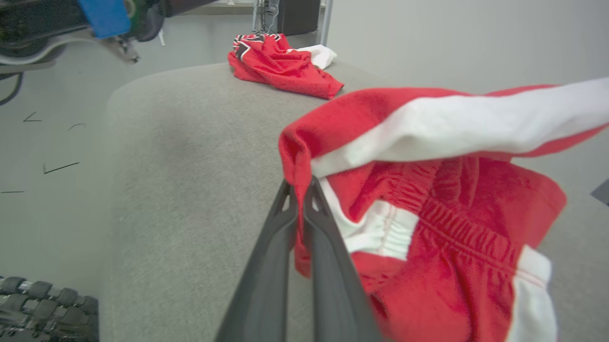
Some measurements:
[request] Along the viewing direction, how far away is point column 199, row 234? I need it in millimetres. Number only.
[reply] 172
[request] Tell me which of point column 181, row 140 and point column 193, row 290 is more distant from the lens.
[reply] point column 181, row 140
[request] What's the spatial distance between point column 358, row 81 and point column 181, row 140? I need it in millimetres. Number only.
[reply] 323
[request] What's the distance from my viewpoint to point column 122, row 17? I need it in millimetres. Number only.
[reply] 126
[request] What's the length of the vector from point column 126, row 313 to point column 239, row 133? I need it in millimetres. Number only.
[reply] 182
